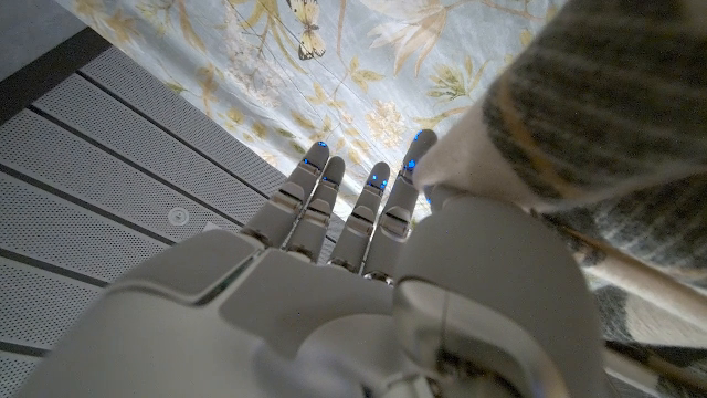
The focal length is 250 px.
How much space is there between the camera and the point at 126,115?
1.01 m

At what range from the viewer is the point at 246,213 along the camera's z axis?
50.25 inches

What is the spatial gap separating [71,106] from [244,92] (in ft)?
3.20

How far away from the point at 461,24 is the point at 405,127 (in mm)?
159

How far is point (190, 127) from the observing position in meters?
1.18

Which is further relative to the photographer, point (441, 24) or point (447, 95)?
point (447, 95)

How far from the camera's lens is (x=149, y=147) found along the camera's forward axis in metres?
1.04

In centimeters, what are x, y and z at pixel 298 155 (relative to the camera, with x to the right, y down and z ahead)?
(-12.8, -10.5, 53.3)

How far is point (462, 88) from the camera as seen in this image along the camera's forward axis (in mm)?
368

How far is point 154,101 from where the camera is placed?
1.09m

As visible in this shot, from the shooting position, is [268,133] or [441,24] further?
[268,133]

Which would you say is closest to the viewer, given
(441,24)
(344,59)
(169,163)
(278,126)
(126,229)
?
(441,24)

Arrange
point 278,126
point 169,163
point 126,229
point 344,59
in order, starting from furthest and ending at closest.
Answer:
point 169,163 → point 126,229 → point 278,126 → point 344,59

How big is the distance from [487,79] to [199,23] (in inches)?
17.01

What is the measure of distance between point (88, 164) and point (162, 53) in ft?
2.67

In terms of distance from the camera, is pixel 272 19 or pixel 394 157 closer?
pixel 272 19

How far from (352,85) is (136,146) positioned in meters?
1.10

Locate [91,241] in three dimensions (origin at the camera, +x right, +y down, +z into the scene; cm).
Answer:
(-93.0, 11.0, 85.6)

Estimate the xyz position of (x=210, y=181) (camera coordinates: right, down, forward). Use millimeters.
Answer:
(-711, -114, 1184)

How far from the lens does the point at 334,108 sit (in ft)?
1.43

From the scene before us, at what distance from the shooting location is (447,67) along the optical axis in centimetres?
34.9

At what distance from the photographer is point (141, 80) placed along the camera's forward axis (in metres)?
1.08

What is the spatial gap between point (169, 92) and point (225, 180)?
44.1cm
